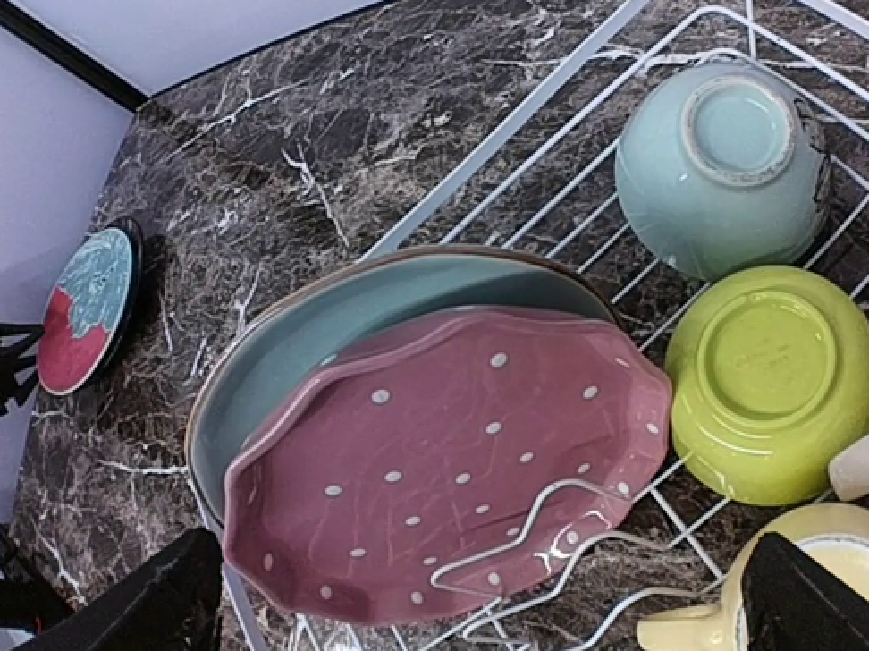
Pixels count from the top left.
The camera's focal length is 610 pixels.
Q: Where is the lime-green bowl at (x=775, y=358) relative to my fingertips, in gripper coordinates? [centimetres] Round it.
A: In the gripper's own frame, the offset from the fingertips to the lime-green bowl at (x=775, y=358) is 12 centimetres to the right, 4 centimetres down and 13 centimetres forward.
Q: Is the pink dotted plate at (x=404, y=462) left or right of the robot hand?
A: My answer: left.
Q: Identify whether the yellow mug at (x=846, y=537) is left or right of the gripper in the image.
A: Right, I think.
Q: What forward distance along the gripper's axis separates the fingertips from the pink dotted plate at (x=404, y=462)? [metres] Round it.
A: About 0.10 metres, forward only.
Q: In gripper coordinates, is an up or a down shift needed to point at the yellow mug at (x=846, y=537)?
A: In the tool frame, the vertical direction toward the yellow mug at (x=846, y=537) is down.
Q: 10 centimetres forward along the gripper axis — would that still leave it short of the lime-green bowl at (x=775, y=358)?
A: Yes
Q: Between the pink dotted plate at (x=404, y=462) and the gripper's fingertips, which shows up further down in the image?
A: The gripper's fingertips are further down in the image.
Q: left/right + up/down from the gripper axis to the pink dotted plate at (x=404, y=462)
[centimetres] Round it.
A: Shift 3 centimetres to the left and 7 centimetres down.
